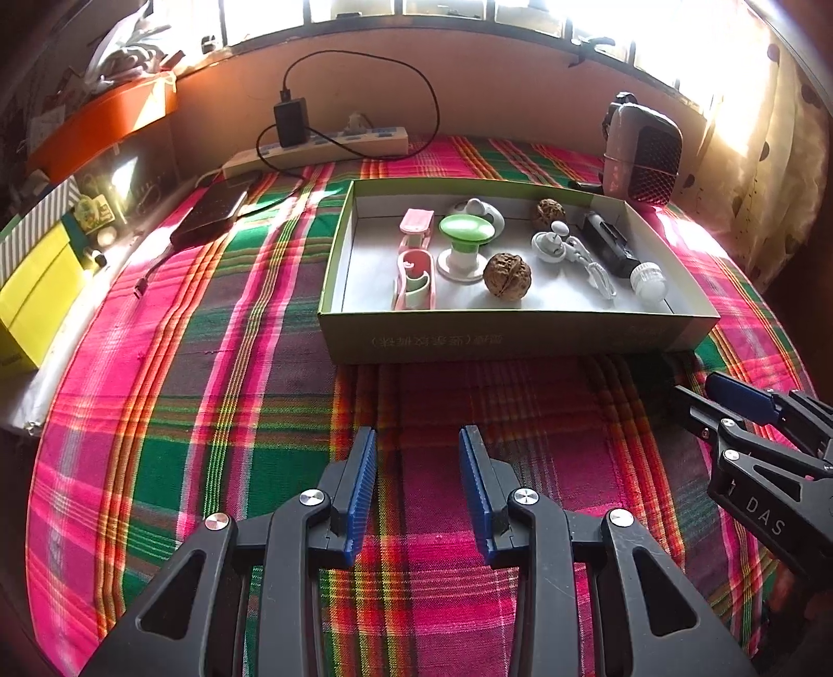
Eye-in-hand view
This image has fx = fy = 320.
To drag the black charger at (290, 123) away from the large walnut at (506, 276), should I pull it leftward in the picture?
Answer: yes
In a nearest-first ordering of the power strip at (323, 148) and the large walnut at (506, 276) by distance from the camera, would placing the large walnut at (506, 276) first be correct or wrong?
Answer: correct
With left and right reversed by mistake, which of the black charger at (290, 123) or the large walnut at (506, 276) would be picked as 'the one on the left'?
Answer: the large walnut
